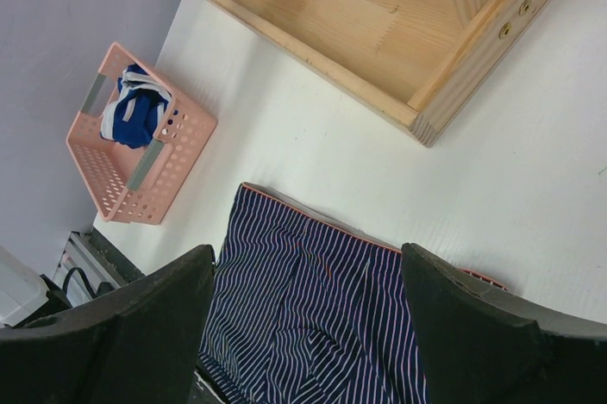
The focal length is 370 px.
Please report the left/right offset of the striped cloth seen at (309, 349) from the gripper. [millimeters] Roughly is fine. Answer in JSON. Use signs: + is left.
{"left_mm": -2}
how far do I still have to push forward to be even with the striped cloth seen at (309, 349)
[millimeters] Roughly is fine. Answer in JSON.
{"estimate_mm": 39}
